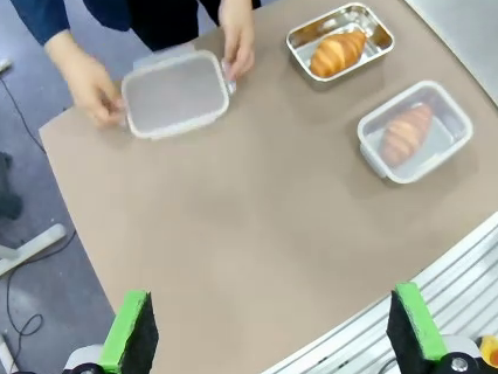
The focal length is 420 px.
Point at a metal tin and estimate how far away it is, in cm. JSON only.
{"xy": [352, 16], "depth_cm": 79.4}
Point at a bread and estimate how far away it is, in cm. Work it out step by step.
Position in the image: (407, 130)
Edge pixels: (392, 119), (419, 146)
Apparent span = √((419 - 392)² + (146 - 119)²) = 38 px
Real span ≈ 6.7 cm
Distance = focal length · real span / apparent span = 420 · 6.7 / 38 = 74.1 cm
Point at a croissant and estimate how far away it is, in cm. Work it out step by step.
Position in the image: (339, 50)
Edge pixels: (329, 37), (346, 68)
Apparent span = √((346 - 329)² + (68 - 37)²) = 35 px
Real span ≈ 6.6 cm
Distance = focal length · real span / apparent span = 420 · 6.6 / 35 = 79.2 cm
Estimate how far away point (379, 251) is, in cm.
67.9
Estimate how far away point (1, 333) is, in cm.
143.4
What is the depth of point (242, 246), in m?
0.68
